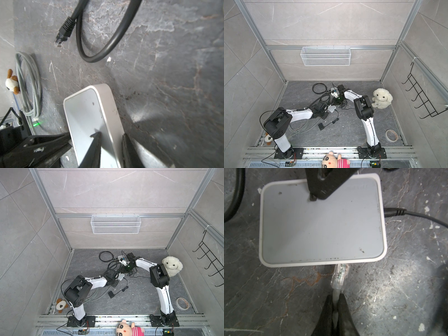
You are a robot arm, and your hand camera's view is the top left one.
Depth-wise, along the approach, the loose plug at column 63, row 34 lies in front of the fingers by 8 centimeters.
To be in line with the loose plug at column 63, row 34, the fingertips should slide 6 centimeters to the left.
